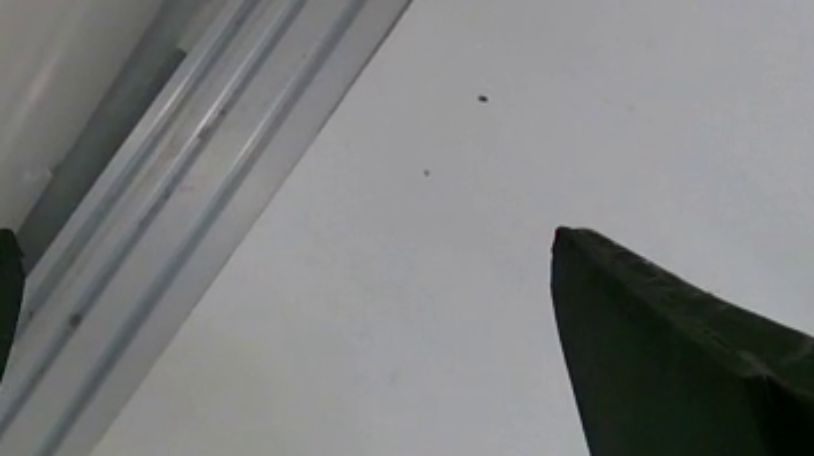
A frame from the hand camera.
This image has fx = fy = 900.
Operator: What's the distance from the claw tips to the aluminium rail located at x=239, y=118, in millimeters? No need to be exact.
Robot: 355 mm
